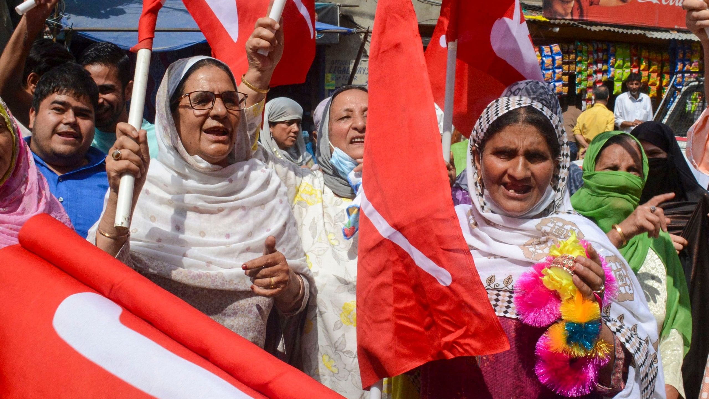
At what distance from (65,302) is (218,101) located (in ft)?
3.07

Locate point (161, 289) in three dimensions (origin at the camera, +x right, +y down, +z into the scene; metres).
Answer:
(-0.39, 0.18, 1.51)

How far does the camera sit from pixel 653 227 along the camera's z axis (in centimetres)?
237

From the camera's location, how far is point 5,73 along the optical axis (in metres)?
3.17

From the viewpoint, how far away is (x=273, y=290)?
2.11m

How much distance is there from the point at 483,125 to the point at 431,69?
3.45 feet

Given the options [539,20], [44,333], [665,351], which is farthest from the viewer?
[539,20]

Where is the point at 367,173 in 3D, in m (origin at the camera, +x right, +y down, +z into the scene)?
(0.04, -0.08, 2.15)

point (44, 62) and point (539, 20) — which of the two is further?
point (539, 20)

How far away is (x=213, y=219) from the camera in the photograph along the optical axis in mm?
2269

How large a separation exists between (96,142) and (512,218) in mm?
2127

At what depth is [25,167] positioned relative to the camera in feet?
7.99

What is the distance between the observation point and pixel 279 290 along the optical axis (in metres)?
2.12

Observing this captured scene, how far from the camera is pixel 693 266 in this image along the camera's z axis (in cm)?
315

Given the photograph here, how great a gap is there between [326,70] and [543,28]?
12.8 feet

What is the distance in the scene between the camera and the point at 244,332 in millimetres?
2215

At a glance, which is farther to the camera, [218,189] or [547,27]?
[547,27]

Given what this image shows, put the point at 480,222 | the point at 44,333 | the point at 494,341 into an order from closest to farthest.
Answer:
the point at 44,333 → the point at 494,341 → the point at 480,222

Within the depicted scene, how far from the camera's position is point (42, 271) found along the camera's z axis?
1.57 metres

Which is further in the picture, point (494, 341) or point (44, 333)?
point (494, 341)

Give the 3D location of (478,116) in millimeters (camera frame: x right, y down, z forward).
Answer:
(521, -347, 3016)

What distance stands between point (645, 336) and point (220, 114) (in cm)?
144

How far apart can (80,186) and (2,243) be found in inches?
25.3
